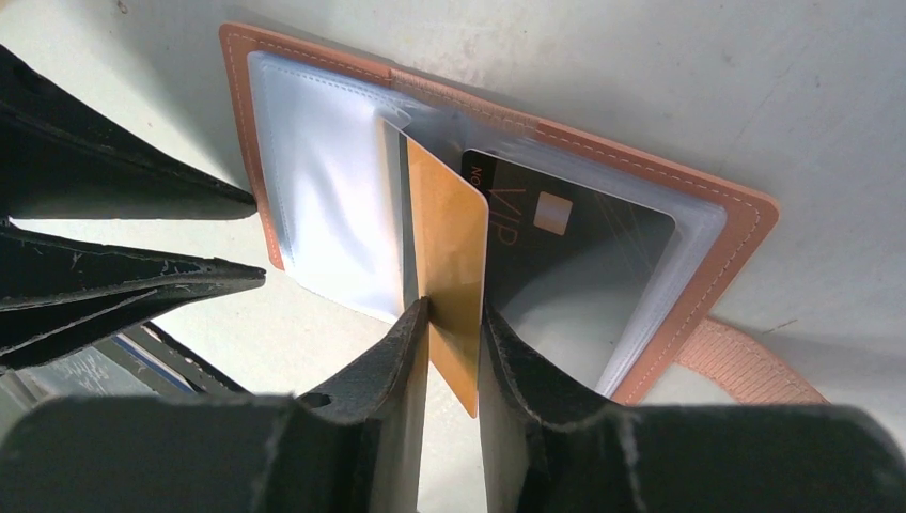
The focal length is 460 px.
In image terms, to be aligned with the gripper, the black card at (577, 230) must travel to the left.
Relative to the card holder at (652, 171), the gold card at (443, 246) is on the left in the image.
